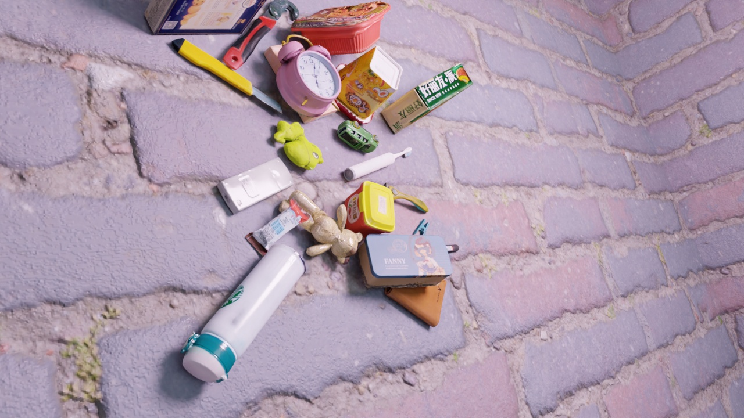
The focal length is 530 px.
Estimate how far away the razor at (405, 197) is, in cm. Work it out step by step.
Edges: (384, 186), (427, 206)
Actual size parallel to the image plane ≈ 9.8 cm
Size in pixels = √((427 - 384)² + (206 - 186)²) = 47 px
Depth = focal length · actual size / size in pixels = 530 · 9.8 / 47 = 110.5 cm
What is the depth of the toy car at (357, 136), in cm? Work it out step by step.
Edges: (339, 124), (374, 149)
Actual size parallel to the image plane ≈ 8.7 cm
Size in pixels = √((374 - 339)² + (149 - 124)²) = 43 px
Depth = focal length · actual size / size in pixels = 530 · 8.7 / 43 = 107.2 cm
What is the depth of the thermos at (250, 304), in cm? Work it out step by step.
Edges: (290, 246), (195, 377)
Actual size parallel to the image plane ≈ 23.1 cm
Size in pixels = √((290 - 195)² + (377 - 246)²) = 162 px
Depth = focal length · actual size / size in pixels = 530 · 23.1 / 162 = 75.6 cm
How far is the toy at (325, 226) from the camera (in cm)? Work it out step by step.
Edges: (296, 190), (345, 263)
Actual size parallel to the image plane ≈ 15.2 cm
Size in pixels = √((345 - 296)² + (263 - 190)²) = 88 px
Depth = focal length · actual size / size in pixels = 530 · 15.2 / 88 = 91.5 cm
